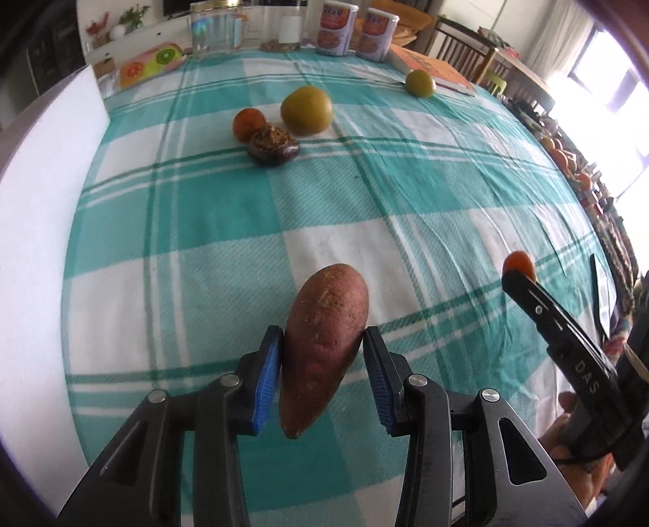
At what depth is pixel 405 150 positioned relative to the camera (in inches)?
9.27

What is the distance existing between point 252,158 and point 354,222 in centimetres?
10.3

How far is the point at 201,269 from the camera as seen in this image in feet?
0.485

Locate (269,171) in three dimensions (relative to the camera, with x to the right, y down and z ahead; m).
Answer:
(-0.042, -0.079, 0.190)

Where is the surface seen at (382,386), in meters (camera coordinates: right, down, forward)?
(0.021, 0.041, 0.079)

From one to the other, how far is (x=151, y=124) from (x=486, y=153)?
17.63 inches

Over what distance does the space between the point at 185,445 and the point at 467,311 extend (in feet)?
0.699

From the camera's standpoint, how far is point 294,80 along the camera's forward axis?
0.273 m

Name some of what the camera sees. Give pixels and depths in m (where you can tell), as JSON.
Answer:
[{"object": "small orange fruit", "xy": [248, 123], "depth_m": 0.183}, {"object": "dark brown husk", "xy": [273, 146], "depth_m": 0.174}, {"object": "book", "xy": [434, 67], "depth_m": 0.382}, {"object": "green fruit", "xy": [421, 82], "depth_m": 0.291}, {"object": "white board", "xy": [36, 226]}, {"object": "yellow round fruit", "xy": [306, 109], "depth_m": 0.187}]

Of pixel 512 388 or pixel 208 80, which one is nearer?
pixel 512 388

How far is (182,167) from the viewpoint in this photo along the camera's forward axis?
181 millimetres

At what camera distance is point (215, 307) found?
140 millimetres

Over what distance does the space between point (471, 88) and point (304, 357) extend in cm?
64.1

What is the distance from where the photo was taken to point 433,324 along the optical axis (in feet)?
0.515

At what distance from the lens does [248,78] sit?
265mm

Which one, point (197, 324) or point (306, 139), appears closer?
point (197, 324)

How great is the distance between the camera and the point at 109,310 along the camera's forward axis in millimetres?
123
